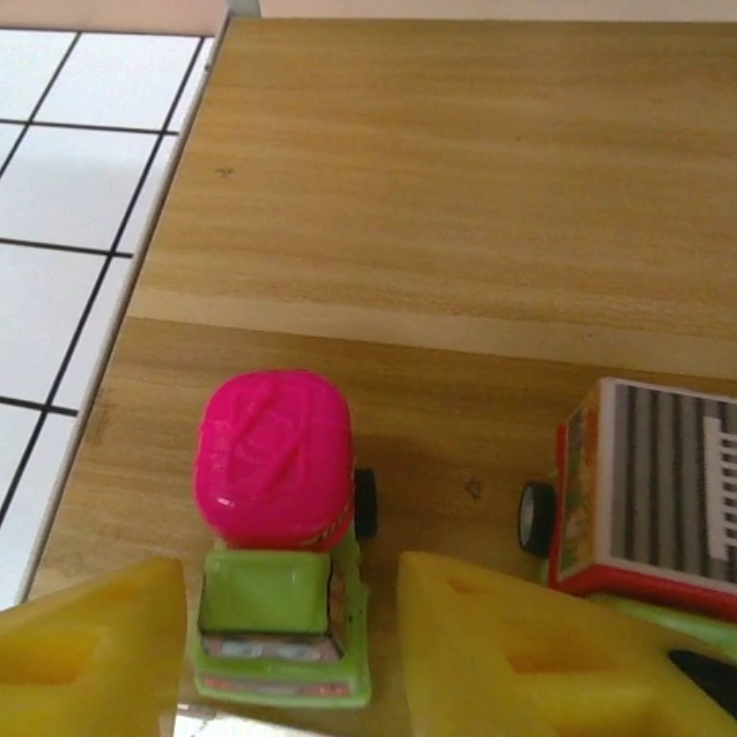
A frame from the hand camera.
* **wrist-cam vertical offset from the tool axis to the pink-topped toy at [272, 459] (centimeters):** up: 1.6
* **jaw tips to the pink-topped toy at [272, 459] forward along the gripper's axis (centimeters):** 1.0
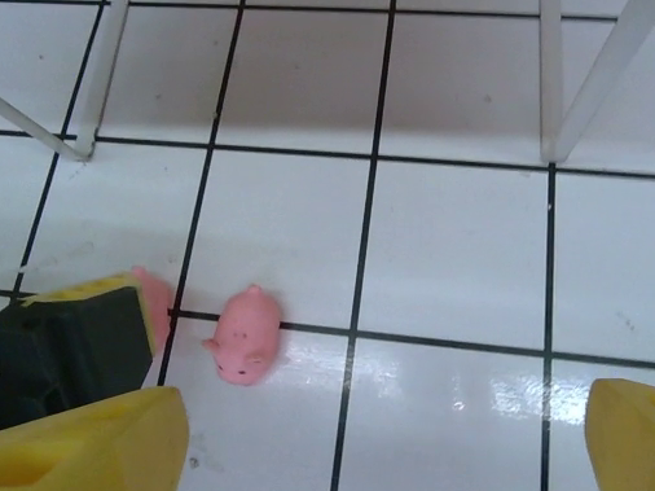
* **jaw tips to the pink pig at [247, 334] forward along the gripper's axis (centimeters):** 13.1
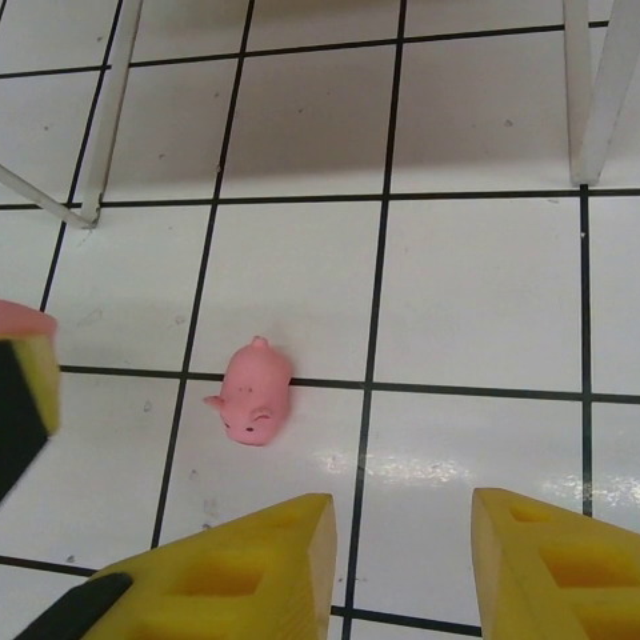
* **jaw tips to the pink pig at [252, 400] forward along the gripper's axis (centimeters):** 12.9
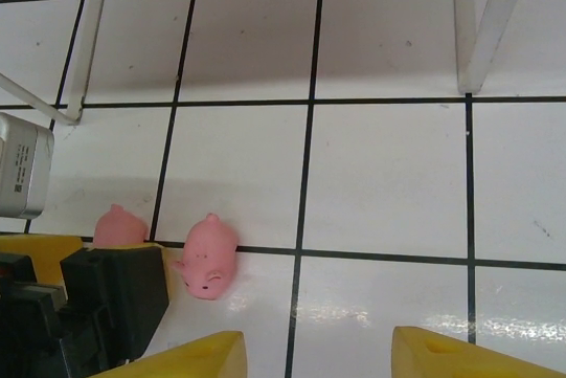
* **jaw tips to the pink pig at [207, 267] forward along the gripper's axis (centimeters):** 12.5
